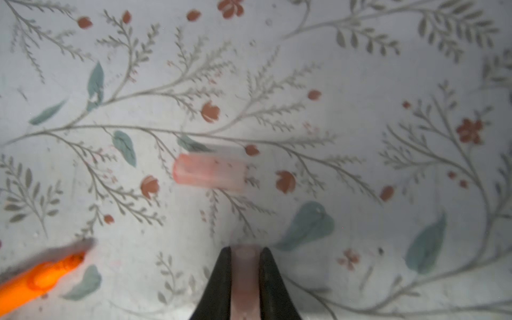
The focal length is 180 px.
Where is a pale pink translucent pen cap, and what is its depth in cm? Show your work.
Location: (205, 170)
Opposite edges: (173, 165), (245, 176)
Apparent size = √((245 - 173)² + (176 - 165)²) = 73 px
Actual size ≈ 4.0 cm
Distance from the camera = focal length · actual size / apparent size = 180 · 4.0 / 73 = 9.9 cm
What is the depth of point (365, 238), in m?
0.09
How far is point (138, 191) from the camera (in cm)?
10.4
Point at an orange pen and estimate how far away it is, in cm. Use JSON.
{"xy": [34, 282], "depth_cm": 9.3}
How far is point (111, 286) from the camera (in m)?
0.10
